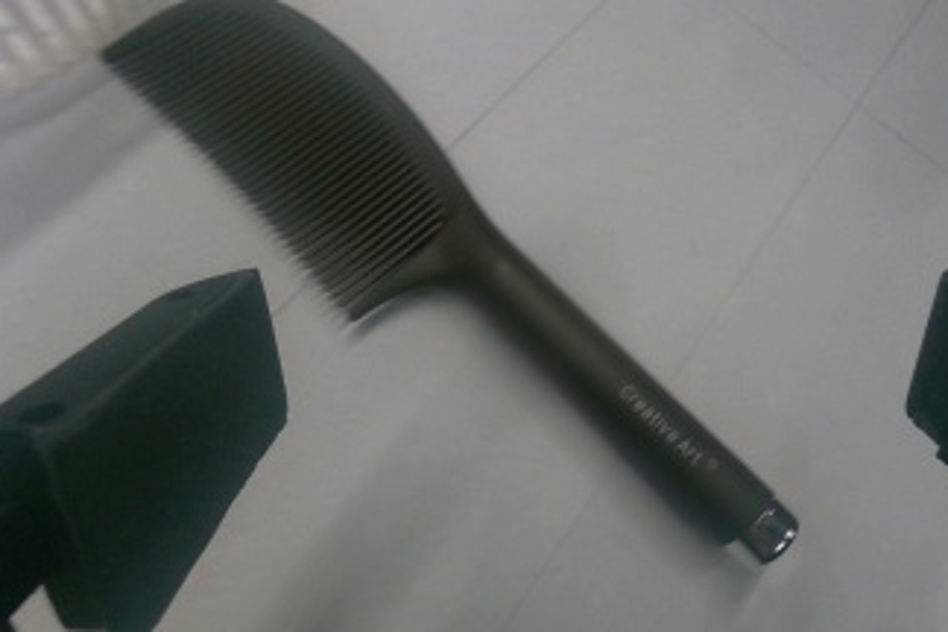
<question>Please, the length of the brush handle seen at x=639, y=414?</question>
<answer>Approximately 105 mm</answer>
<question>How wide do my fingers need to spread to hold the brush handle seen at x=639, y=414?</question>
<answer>Approximately 17 mm</answer>
